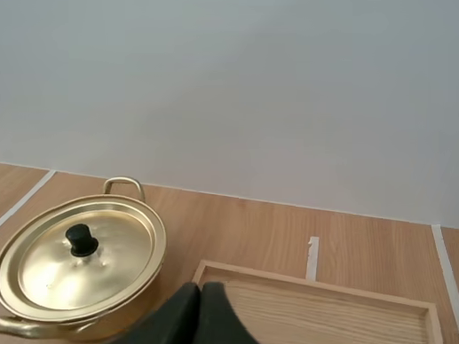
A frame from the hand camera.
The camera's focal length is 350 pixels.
**Tapping the black knob on its left edge sends it which way, away from the centre or toward the centre of the image? Format: JSON**
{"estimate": "toward the centre"}

**If the camera turned away from the black knob by mistake, from which edge of the view would the black knob leave, right or left? Format: JSON**
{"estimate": "left"}

